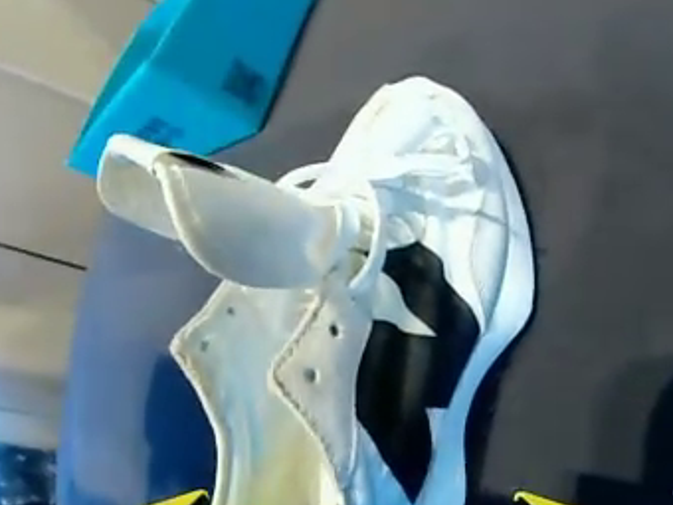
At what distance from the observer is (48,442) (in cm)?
153.9

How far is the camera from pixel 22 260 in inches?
55.59

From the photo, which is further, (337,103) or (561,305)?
(337,103)

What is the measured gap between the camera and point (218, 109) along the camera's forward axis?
1.282 ft

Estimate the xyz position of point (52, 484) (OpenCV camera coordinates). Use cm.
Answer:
(-151.7, 107.6, 154.4)

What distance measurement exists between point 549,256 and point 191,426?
0.320m

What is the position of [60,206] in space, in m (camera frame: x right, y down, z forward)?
(-1.161, -0.260, 1.494)

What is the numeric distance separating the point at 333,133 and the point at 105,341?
0.474m

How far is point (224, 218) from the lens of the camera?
0.099 meters

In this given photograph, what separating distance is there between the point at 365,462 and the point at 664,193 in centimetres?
18.3

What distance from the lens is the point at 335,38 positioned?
0.398 metres

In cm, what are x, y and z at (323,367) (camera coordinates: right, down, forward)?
(-0.4, 3.4, 12.0)

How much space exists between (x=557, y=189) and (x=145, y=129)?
0.428 m

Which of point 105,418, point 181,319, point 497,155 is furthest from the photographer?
point 105,418

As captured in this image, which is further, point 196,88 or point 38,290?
point 38,290

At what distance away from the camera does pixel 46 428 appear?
5.033 ft

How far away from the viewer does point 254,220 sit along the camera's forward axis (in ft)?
0.353

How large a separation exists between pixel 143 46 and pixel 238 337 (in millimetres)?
713

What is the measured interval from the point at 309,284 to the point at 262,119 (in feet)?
1.094

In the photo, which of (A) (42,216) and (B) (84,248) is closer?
(A) (42,216)

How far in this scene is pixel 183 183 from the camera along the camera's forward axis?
0.302ft

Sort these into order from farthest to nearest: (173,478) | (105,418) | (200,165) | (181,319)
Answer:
(105,418) → (181,319) → (173,478) → (200,165)

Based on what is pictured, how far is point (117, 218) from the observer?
0.704m
